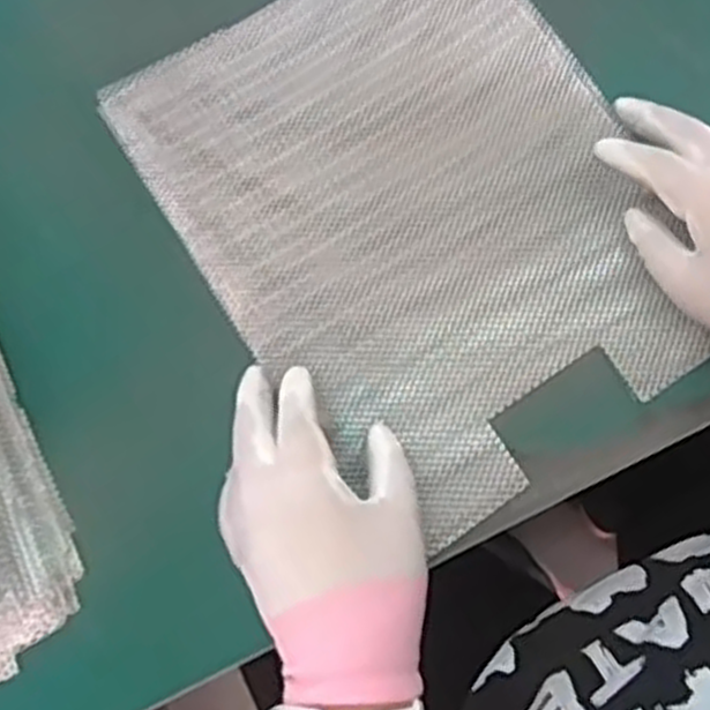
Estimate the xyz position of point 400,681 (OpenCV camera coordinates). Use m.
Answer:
(0.023, 0.147, 0.440)

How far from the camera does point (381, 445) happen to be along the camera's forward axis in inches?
19.13

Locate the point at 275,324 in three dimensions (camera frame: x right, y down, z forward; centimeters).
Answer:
(-4.2, -1.8, 50.9)

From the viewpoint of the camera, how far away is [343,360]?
1.672 ft

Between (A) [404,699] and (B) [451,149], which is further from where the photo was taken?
(B) [451,149]

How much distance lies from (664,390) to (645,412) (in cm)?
1.6

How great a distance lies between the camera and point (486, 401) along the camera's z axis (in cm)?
50.4

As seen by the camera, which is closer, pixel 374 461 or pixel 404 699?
pixel 404 699

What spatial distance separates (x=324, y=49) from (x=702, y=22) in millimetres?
248

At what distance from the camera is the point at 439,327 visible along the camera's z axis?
0.515 metres

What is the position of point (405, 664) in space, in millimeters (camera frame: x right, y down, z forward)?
(26, 140, 444)

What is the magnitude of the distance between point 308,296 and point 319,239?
0.114ft

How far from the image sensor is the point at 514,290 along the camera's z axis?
514mm

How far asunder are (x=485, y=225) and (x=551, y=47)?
0.114 meters

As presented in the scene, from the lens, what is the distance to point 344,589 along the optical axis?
44.4 cm

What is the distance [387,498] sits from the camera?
46.3 centimetres

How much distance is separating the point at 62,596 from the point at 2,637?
0.045 m

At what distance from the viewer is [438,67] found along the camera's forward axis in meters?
0.531

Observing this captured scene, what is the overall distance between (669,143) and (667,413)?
0.149 metres

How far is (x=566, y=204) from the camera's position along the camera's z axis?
51.0 cm
